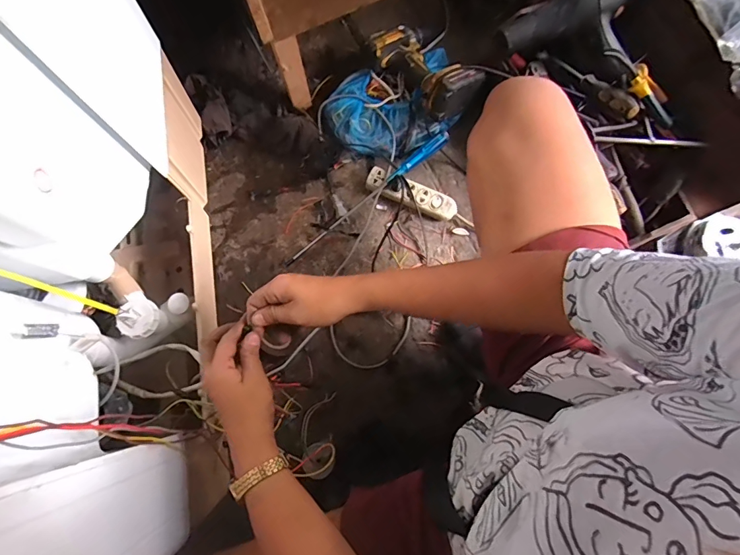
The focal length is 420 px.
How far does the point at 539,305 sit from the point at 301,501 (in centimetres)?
27.7

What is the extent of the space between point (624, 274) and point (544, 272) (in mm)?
63

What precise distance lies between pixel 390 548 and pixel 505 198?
15.85 inches

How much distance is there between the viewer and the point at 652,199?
2.337 feet

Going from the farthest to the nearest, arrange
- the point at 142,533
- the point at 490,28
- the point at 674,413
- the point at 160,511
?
the point at 490,28
the point at 160,511
the point at 142,533
the point at 674,413

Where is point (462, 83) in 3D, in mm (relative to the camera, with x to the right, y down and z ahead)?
(163, -345, 752)

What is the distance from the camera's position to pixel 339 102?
84.3 centimetres

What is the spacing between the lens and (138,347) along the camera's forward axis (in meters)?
0.628

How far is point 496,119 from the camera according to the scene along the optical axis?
537 millimetres

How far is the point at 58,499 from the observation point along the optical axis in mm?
281

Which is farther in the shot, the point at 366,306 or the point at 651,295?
the point at 366,306

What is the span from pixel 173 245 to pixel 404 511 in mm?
579

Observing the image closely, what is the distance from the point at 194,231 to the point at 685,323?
60.3 centimetres

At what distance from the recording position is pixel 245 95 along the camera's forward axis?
0.841 m

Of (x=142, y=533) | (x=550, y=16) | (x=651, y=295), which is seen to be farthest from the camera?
(x=550, y=16)

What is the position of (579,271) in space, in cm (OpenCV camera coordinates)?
(17.8, -0.5, 36.3)

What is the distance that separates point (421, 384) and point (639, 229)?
0.449 m

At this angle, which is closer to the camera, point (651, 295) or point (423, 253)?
point (651, 295)

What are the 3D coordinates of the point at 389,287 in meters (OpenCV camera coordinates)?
(0.020, 0.010, 0.424)

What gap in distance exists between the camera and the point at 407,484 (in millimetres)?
469

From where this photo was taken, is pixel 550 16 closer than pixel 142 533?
No

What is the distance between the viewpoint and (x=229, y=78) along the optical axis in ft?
2.778

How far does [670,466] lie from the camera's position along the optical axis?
0.213 m
